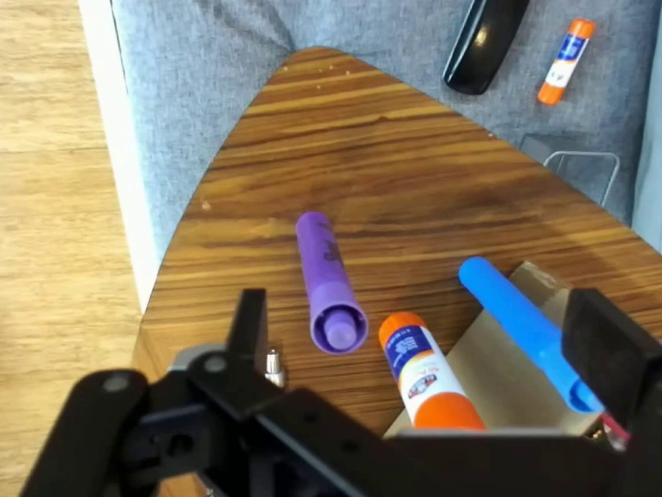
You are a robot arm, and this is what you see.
Q: How far does the camera sit from pixel (448, 246)?
A: roughly 11.4 in
Q: Pixel (168, 67) closer than 10 in to the lens? (Y/N)
A: N
Q: Would you say pixel (388, 222) or pixel (147, 142) is farther from the camera?
A: pixel (147, 142)
